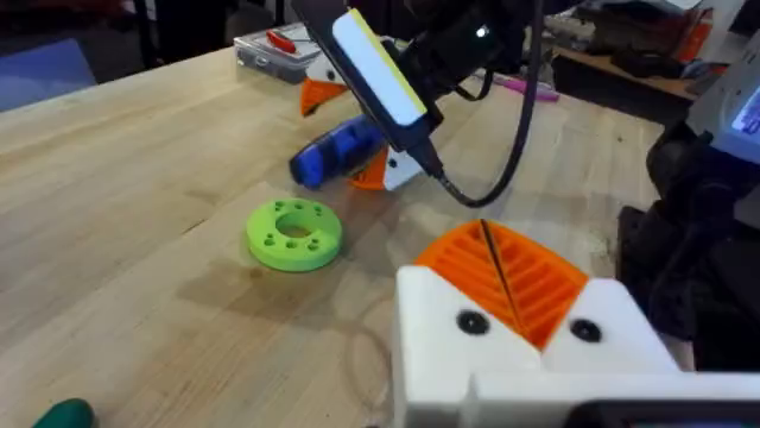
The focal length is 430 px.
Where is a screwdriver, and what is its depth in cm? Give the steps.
Position in the image: (336, 151)
Opposite edges: (324, 134), (347, 173)
Size in pixels = sqrt((347 - 324)^2 + (173 - 134)^2) = 45 px
Physical size: about 5.1 cm
Depth = focal length * physical size / size in pixels = 430 * 5.1 / 45 = 48.7 cm
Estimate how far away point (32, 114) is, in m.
0.52
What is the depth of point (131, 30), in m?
3.22
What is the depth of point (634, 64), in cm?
158.5
